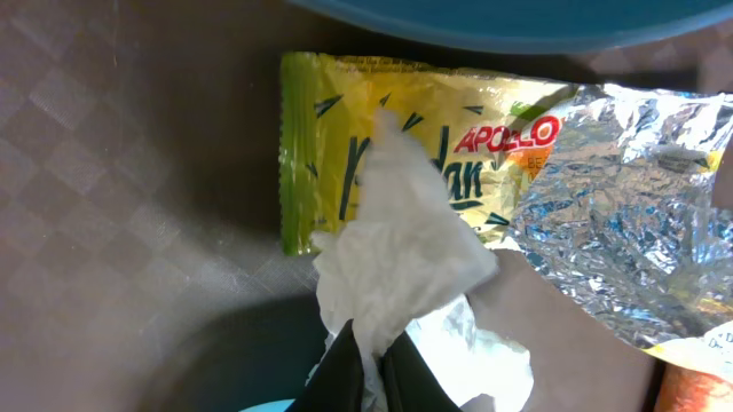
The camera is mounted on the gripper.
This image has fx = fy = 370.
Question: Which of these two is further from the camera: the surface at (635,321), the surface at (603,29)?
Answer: the surface at (635,321)

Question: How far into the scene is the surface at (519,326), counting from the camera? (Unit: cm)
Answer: approximately 13.0 centimetres

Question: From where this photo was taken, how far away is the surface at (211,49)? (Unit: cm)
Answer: approximately 9.6 centimetres

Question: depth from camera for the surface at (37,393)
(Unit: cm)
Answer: approximately 11.7 centimetres

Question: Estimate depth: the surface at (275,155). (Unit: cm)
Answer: approximately 10.5 centimetres

